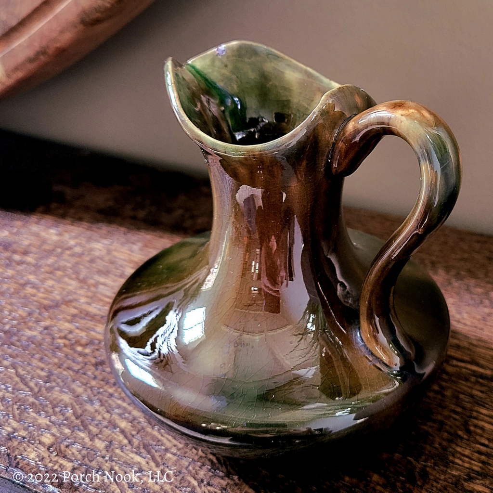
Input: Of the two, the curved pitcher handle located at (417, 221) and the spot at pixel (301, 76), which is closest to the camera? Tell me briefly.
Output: Should be the curved pitcher handle located at (417, 221).
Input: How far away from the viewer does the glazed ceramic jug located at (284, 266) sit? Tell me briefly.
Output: That's 24.1 centimeters.
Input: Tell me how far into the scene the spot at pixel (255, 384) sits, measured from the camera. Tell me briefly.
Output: Maybe 23.4 centimeters.
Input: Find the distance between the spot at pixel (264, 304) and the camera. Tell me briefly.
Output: It's about 24.4 centimeters away.
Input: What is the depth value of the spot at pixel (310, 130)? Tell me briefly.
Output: That's 21.6 centimeters.
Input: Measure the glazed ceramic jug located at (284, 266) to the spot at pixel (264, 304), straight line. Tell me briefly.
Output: Roughly 1.5 centimeters in a straight line.
